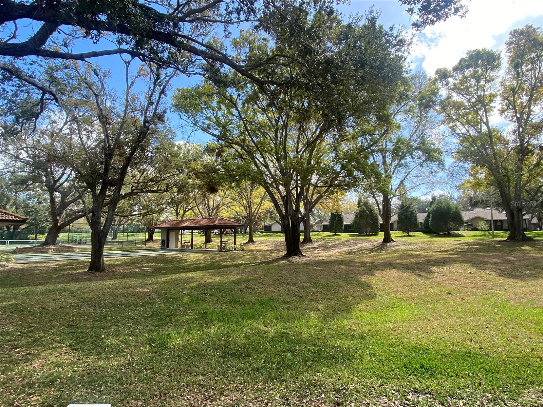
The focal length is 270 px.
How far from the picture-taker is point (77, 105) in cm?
1010

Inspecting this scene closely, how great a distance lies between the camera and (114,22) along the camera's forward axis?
15.2ft

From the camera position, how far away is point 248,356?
3.64m

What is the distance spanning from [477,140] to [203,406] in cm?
2433

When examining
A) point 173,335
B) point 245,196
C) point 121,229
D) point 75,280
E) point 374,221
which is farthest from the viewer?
point 121,229

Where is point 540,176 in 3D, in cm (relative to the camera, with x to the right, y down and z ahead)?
(1965, -195, 1955)

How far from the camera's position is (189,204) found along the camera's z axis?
2666cm

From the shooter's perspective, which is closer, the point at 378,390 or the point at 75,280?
the point at 378,390

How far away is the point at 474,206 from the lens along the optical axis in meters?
44.2

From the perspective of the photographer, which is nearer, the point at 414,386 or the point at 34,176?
the point at 414,386

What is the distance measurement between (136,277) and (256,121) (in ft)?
33.2

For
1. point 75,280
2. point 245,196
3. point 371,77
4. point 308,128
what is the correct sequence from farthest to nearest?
1. point 245,196
2. point 308,128
3. point 75,280
4. point 371,77

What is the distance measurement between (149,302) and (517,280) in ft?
34.4

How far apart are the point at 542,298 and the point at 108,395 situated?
29.0 feet

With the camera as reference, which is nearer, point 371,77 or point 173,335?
point 173,335

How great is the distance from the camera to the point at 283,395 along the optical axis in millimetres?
2812

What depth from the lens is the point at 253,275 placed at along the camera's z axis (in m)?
9.48

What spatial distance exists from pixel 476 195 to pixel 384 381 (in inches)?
1813

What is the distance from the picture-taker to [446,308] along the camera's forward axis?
5785mm

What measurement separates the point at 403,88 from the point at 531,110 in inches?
588

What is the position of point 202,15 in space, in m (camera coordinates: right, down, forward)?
(-1.82, -4.94, 7.00)

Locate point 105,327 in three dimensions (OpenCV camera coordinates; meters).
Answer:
(-2.85, 2.13, 4.58)

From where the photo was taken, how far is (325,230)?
202 ft
